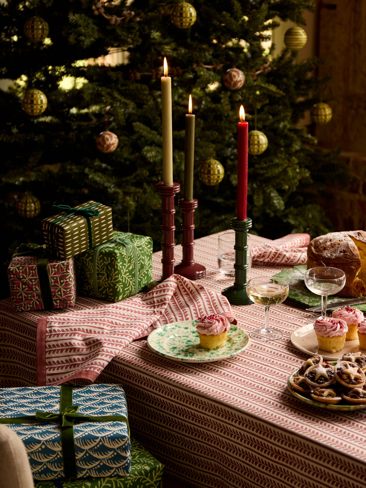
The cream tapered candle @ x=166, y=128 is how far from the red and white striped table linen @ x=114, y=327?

about 0.50 m

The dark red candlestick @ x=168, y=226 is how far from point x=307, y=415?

about 0.67 m

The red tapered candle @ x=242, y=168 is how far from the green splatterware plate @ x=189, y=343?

about 0.43 m

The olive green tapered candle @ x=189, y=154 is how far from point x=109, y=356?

about 0.57 m

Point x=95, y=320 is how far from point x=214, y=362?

about 0.31 m

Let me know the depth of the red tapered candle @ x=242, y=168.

about 1.84 m

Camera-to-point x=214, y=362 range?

about 1.65 m

